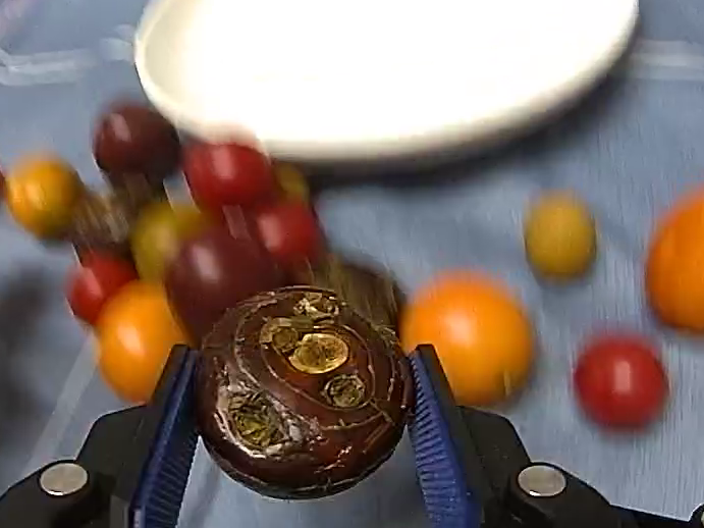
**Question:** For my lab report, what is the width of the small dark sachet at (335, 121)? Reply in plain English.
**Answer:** I don't see the small dark sachet anywhere in the frame.

**Question:** Please check if the dark brown fruit at (305, 391)'s width goes beyond 20 mm. (yes/no)
**Answer:** Yes

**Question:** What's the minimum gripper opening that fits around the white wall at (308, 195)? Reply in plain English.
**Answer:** There isn't a white wall in this view.

